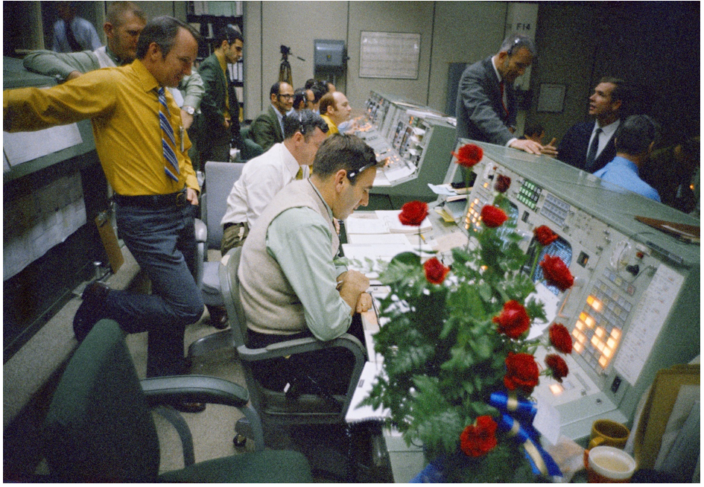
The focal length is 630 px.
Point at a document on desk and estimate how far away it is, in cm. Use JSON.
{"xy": [372, 256], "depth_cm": 263.8}
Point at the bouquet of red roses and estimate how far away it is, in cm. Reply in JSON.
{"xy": [469, 348], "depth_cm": 131.3}
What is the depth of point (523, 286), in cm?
133.5
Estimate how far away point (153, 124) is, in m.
2.525
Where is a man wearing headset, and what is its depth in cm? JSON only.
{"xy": [271, 175], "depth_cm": 293.5}
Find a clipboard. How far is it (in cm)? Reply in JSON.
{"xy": [674, 229], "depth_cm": 174.7}
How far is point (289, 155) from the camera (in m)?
3.056
